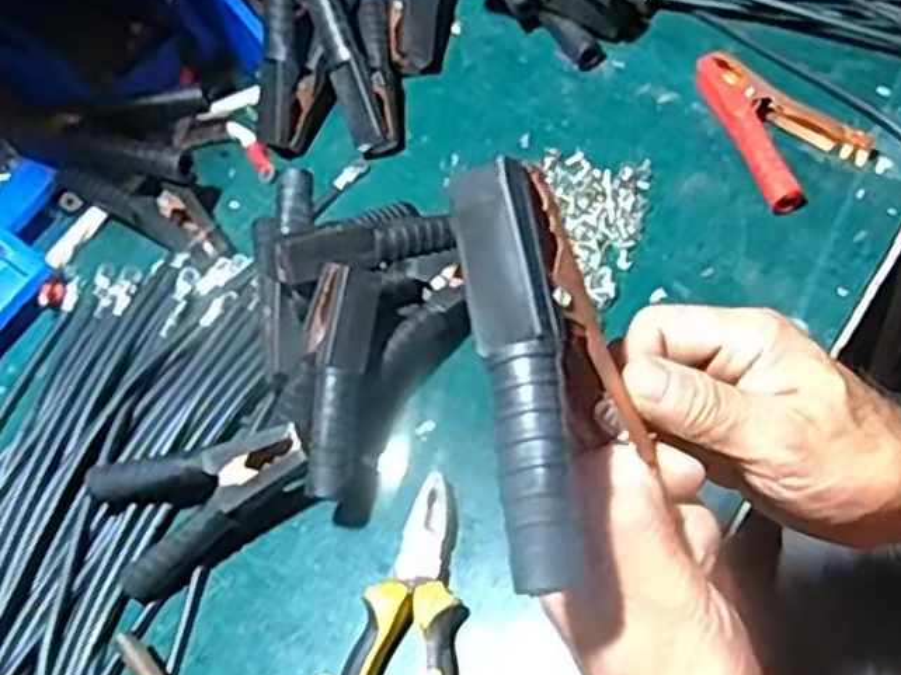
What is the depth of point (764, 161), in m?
0.68
